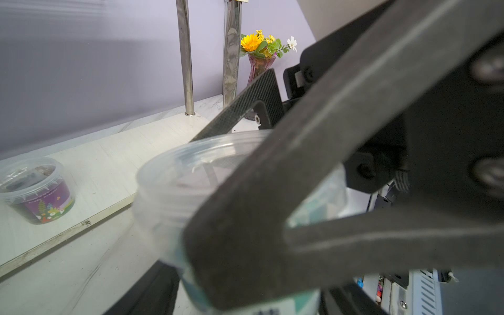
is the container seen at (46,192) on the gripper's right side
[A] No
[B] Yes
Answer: A
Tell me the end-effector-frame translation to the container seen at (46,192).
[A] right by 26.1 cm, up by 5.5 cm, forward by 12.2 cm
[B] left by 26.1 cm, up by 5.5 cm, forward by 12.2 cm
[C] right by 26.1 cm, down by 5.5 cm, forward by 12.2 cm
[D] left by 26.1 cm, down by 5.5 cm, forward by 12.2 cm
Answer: D
